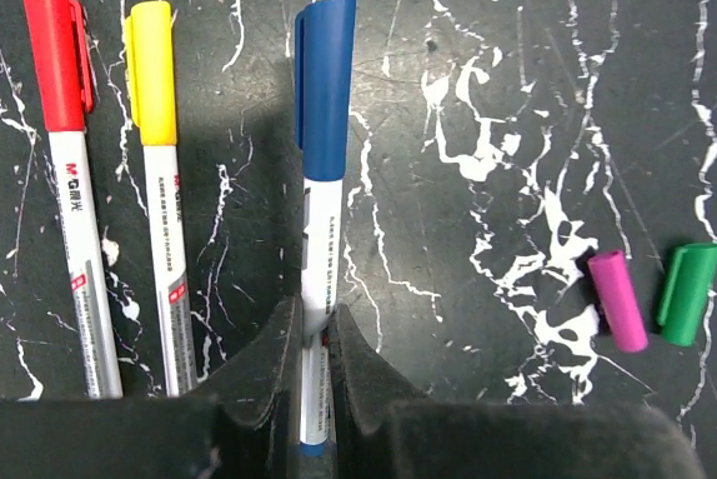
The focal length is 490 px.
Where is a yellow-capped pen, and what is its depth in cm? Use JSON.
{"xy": [154, 78], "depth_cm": 14.6}
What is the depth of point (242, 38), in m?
0.16
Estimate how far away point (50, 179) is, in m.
0.16
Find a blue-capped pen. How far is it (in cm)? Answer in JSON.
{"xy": [324, 84], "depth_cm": 11.1}
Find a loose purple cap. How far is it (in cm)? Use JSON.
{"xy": [618, 300], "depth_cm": 18.2}
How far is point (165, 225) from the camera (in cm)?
15.7
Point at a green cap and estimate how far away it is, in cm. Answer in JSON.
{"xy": [690, 293], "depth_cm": 18.9}
